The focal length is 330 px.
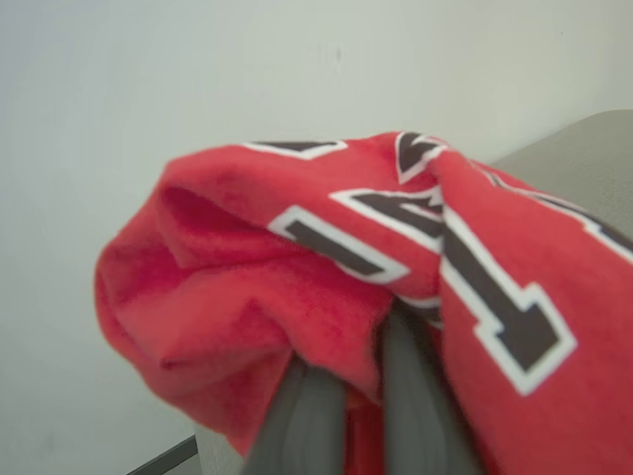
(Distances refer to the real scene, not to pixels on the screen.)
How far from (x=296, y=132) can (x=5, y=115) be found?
299 millimetres

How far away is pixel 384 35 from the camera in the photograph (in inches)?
16.54

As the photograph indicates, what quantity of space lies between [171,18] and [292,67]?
0.135 metres

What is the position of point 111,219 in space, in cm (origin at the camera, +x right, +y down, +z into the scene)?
(-24.6, -2.2, 41.6)

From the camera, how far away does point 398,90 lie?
46.7cm

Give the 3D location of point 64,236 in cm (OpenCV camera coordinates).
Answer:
(-29.6, -0.1, 40.9)

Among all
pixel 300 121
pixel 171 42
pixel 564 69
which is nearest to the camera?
pixel 171 42

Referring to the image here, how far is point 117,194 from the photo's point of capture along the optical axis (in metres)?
0.405

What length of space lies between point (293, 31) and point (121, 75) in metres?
0.192

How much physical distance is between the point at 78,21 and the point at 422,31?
40.0 cm

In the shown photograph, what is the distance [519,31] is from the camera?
1.600 ft

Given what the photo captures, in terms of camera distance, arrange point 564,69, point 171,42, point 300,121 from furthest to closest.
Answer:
1. point 564,69
2. point 300,121
3. point 171,42

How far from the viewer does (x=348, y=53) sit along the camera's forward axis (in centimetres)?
41.6

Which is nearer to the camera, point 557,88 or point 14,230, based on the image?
point 14,230

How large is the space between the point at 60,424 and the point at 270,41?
650 millimetres

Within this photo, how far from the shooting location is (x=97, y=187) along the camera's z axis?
0.395 meters

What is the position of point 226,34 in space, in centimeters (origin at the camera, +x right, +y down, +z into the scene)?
(-9.7, -22.2, 36.0)

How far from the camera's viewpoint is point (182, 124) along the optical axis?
1.285 feet

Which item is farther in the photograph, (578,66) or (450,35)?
(578,66)

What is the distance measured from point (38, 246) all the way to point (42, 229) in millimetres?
23

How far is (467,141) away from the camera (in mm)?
548

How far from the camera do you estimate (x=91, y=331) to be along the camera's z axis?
1.586 ft

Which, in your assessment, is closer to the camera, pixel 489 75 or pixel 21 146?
pixel 21 146
